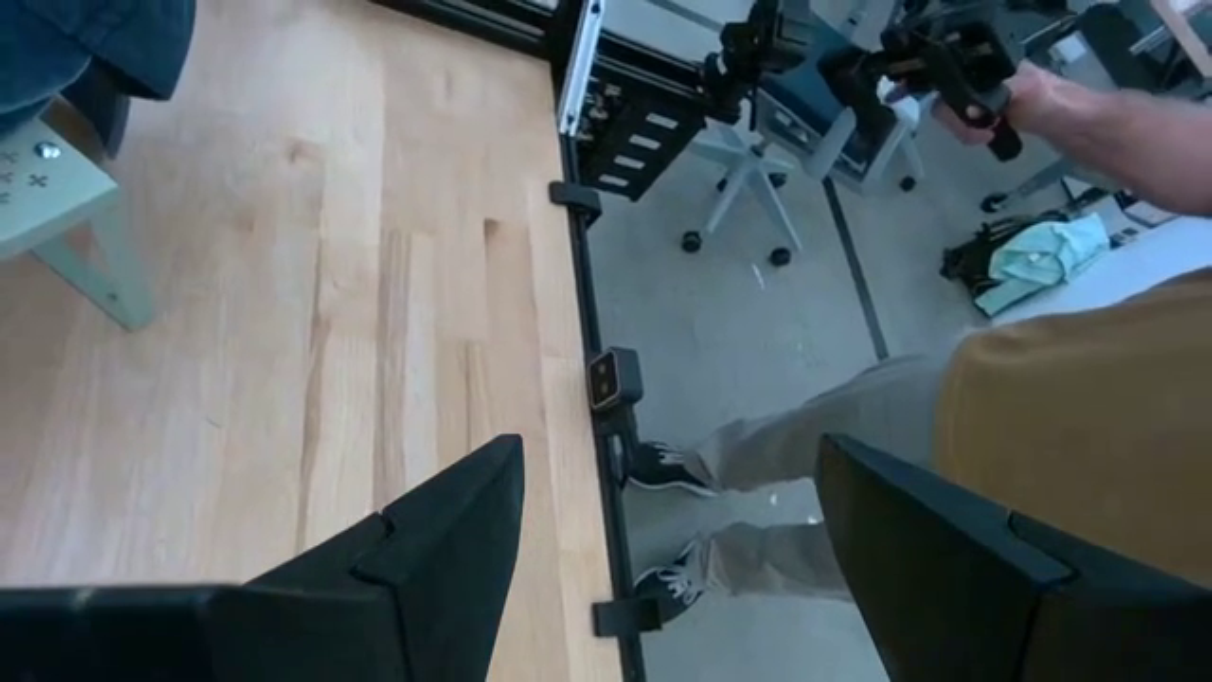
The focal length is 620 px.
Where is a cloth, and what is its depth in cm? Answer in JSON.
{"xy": [1053, 249], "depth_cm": 249.3}
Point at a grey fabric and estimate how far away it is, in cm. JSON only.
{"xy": [777, 559], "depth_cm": 113.4}
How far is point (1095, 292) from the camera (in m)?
2.465
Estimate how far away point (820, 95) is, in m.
1.664
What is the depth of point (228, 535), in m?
0.384
